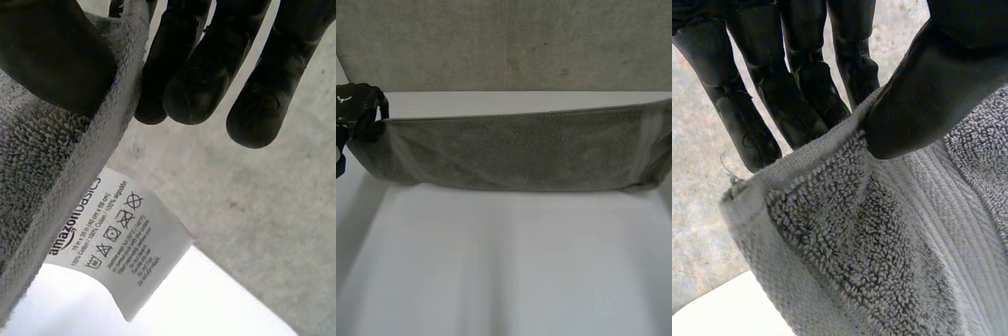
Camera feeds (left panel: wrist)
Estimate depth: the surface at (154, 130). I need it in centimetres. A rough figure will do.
About 65 centimetres.
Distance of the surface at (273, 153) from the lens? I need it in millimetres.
About 590 millimetres.
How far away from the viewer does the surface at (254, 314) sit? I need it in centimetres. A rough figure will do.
Close to 58 centimetres.
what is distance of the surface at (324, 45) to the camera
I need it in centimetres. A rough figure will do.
The depth is 54 centimetres.
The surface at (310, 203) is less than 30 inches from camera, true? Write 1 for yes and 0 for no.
1
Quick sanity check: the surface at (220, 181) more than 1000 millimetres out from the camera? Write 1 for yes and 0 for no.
0
